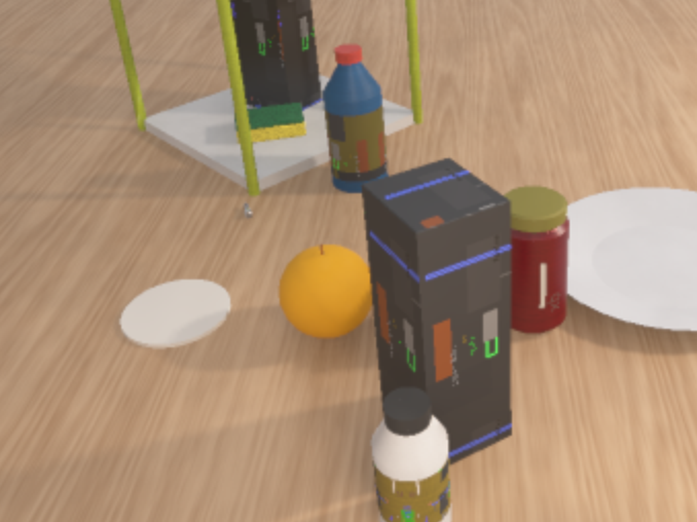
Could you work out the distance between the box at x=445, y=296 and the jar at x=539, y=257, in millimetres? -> 174 millimetres.
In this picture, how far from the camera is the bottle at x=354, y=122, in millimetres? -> 941 millimetres.
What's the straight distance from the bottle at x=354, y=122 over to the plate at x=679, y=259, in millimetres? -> 371 millimetres.
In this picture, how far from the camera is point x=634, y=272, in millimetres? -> 804 millimetres.
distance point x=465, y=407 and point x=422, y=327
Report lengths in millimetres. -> 90 millimetres.
